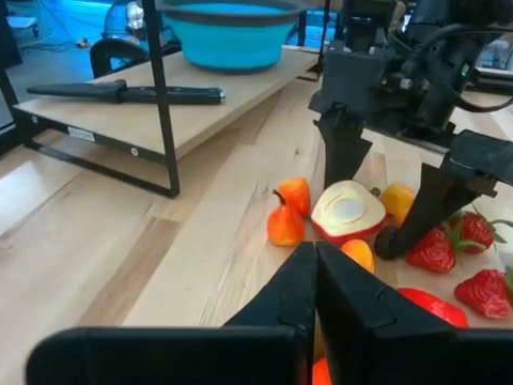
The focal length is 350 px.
**Question:** Should a centred tool travel away from or towards the left side of the frame to grab the wooden board at 127,122?
**Answer:** Towards.

**Question:** If this image were displayed normally, would the part of the wooden board at 127,122 show up on the left or right half?
**Answer:** Left.

